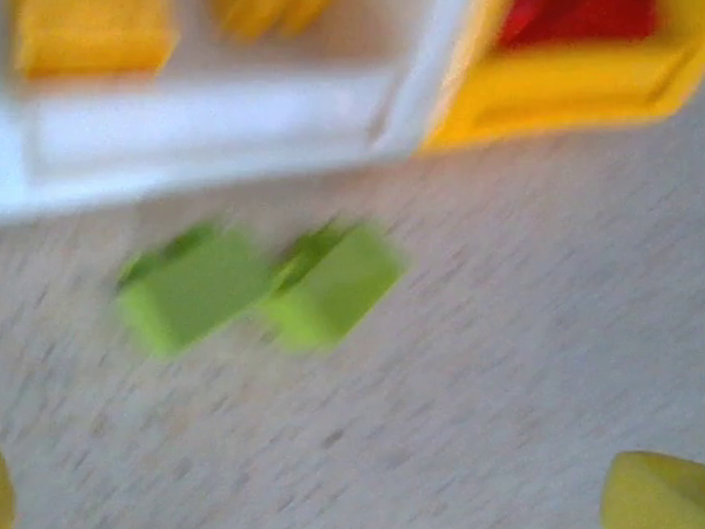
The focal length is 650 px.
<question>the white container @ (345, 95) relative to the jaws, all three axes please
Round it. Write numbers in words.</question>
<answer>Right: one centimetre, up: three centimetres and forward: ten centimetres</answer>
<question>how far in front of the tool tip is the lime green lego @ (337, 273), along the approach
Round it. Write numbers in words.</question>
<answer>Eight centimetres</answer>
